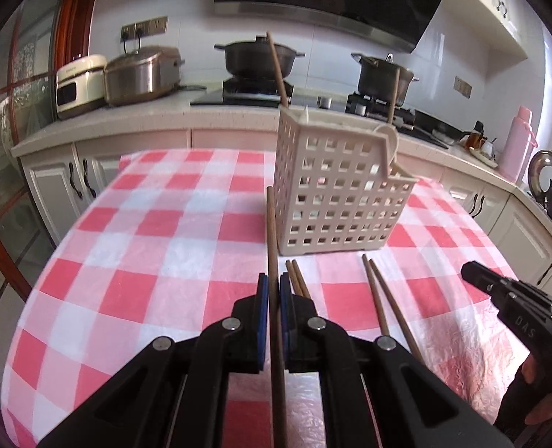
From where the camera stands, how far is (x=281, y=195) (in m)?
0.232

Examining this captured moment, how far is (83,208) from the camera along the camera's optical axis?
21.70 inches

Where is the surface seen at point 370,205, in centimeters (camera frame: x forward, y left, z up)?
(22.0, -9.9, 2.0)

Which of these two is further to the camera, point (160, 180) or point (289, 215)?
point (160, 180)

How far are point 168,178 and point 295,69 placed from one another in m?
0.832

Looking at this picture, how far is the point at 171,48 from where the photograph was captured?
56.4cm

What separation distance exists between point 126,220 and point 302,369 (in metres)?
0.302

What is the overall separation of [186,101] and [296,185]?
1.765 ft

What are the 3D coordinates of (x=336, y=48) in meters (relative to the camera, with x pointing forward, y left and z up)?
(0.776, -0.279, 0.809)

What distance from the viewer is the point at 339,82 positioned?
0.887m

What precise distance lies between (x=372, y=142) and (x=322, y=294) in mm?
151

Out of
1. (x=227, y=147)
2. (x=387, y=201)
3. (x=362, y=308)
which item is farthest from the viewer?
(x=227, y=147)

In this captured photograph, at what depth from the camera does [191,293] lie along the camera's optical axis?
0.197 m

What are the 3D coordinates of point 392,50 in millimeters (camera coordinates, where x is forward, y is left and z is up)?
(755, -586, 868)

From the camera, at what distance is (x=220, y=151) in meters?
0.481

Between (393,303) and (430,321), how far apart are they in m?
0.055

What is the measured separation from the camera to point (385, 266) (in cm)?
25.2

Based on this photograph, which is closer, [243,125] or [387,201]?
[387,201]

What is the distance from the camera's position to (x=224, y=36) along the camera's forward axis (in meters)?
0.719

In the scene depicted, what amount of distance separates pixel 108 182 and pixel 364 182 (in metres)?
0.658

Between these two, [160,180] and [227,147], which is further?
[227,147]

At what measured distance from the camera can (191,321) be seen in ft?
0.575

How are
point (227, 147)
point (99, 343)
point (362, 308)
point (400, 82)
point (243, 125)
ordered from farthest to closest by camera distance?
point (400, 82), point (227, 147), point (243, 125), point (362, 308), point (99, 343)
